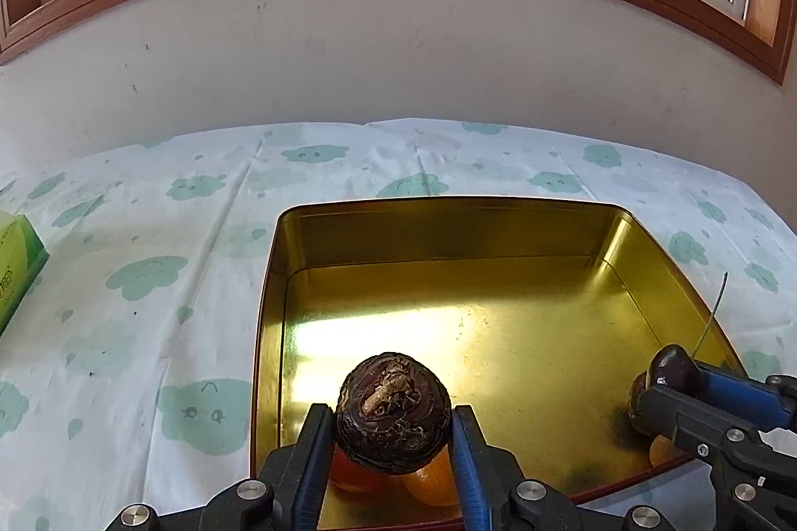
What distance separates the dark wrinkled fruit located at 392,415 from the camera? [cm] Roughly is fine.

That's 11 centimeters.

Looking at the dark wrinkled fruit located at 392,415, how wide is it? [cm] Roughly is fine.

That'd be about 3 centimeters.

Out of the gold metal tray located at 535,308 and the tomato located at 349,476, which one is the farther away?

That's the gold metal tray.

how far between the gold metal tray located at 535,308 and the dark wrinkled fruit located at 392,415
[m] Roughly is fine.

Roughly 0.16 meters.

